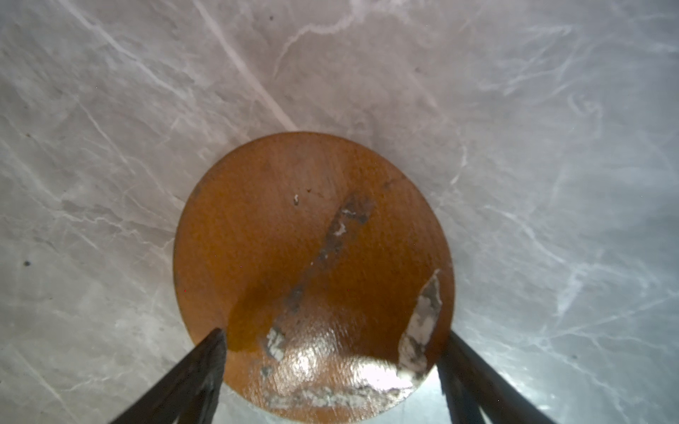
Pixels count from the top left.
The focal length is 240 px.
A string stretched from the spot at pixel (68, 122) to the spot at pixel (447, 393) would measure 19.2 cm.
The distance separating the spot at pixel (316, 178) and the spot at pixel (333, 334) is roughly 5.4 cm.
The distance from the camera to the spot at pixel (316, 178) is 8.0 cm.
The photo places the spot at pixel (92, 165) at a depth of 10.9 cm.
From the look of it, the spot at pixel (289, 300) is 8.8 cm from the camera.
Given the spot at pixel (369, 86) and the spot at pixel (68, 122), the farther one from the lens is the spot at pixel (68, 122).
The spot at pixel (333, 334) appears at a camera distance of 8.7 cm.
